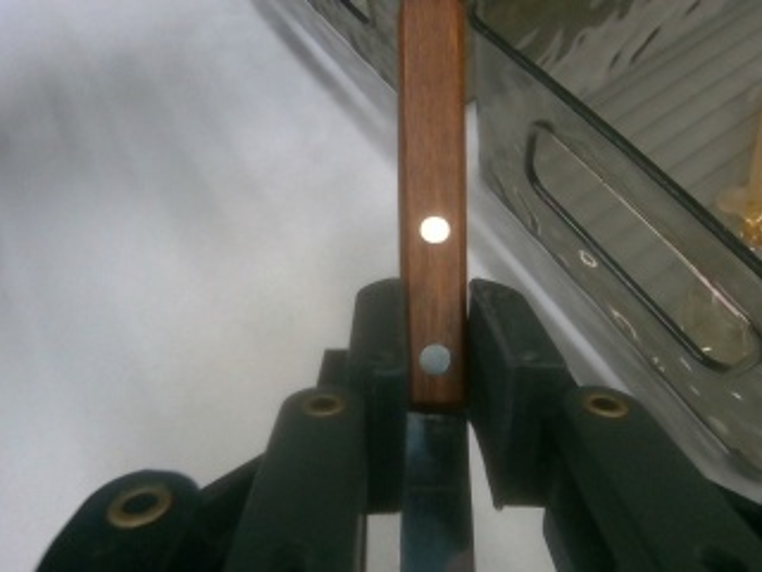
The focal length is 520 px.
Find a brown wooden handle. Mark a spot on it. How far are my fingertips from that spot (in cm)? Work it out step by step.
Where the fingertips would meet: at (430, 316), depth ≈ 11.2 cm
Brown wooden handle: at (429, 27), depth ≈ 9.6 cm
Forward = object depth - fingertip depth = 9.6 - 11.2 = -1.6 cm
Right of the fingertips ≈ -0.1 cm
Down from the fingertips ≈ -5.5 cm
Total distance = √(forward² + right² + down²) = √((-1.6)² + (-0.1)² + (-5.5)²) = 5.7 cm
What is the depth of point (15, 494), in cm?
19.3
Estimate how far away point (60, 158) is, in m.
0.259
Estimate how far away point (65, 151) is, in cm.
26.1
